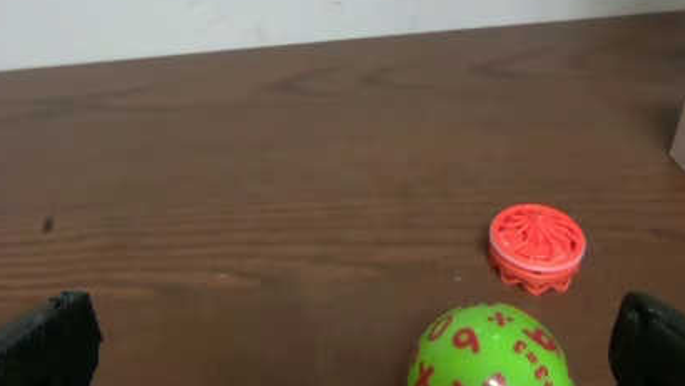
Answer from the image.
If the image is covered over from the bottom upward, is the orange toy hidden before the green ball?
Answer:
no
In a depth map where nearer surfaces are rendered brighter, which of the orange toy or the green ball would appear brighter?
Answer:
the green ball
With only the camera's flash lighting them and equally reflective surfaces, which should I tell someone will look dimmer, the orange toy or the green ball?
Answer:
the orange toy
